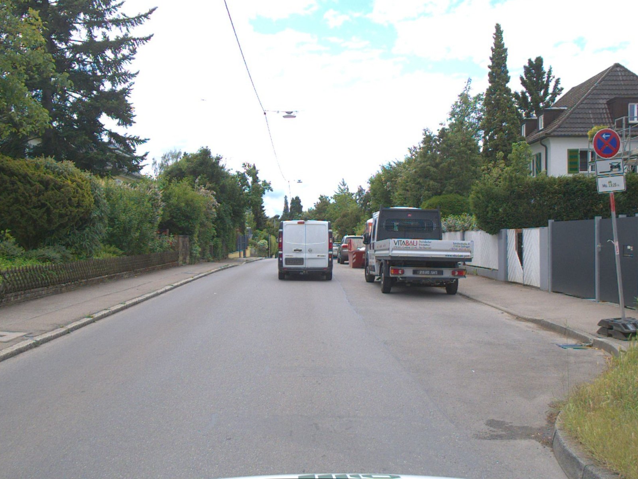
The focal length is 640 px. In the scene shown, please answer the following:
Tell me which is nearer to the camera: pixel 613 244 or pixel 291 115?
pixel 613 244

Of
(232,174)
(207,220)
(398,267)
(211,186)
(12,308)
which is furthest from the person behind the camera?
(232,174)

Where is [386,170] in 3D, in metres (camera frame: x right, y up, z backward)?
(4.24, 4.15, -40.53)

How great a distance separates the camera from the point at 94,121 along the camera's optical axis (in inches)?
1147

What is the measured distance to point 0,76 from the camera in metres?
16.1

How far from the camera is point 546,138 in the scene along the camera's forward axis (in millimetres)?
37076

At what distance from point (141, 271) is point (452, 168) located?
17.1 metres

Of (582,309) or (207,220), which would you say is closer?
(582,309)

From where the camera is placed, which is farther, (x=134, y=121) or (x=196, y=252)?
(x=196, y=252)

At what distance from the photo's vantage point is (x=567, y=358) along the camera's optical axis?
797cm

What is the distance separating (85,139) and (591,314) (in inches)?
810

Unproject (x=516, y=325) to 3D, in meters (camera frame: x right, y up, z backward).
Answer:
(3.41, -1.40, -11.10)

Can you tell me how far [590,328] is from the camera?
377 inches

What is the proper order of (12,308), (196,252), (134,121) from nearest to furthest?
(12,308)
(134,121)
(196,252)

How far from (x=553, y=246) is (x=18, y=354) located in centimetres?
1234

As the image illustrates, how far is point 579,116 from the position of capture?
3732 centimetres

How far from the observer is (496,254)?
2090cm

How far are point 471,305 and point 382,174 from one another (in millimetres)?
28690

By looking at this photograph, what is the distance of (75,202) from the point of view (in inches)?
669

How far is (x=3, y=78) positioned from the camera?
1601 centimetres

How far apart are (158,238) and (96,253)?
8281 mm

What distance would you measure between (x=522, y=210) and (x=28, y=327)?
14668 mm

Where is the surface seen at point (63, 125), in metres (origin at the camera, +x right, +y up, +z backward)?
(-10.62, 4.53, -26.68)
